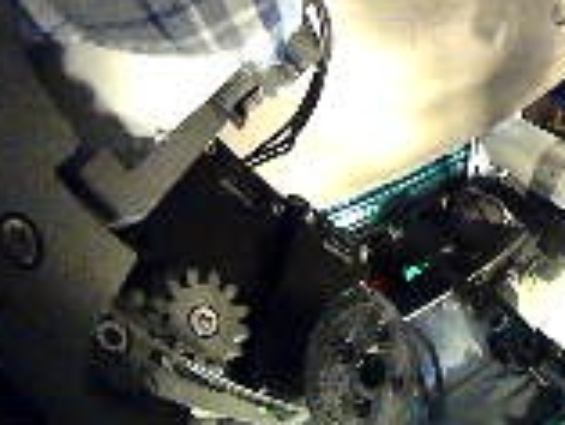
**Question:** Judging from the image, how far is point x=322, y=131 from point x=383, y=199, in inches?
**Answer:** Close to 10.1in.

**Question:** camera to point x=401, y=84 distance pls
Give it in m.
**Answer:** About 0.196m.

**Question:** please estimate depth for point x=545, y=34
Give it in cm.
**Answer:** Looks like 17.8cm.

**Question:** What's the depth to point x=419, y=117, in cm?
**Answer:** 22.6cm.

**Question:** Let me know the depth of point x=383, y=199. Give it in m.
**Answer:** Somewhere near 0.435m.

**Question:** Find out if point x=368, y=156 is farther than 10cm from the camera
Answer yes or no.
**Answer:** Yes

